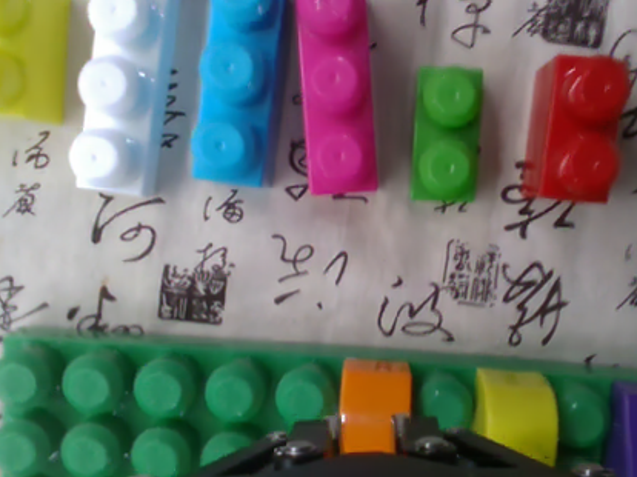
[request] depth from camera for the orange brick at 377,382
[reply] roughly 0.308 m
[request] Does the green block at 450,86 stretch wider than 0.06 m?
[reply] no
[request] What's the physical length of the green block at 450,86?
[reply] roughly 0.058 m
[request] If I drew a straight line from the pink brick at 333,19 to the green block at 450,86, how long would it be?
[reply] roughly 0.059 m
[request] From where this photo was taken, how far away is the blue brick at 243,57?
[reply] roughly 0.282 m
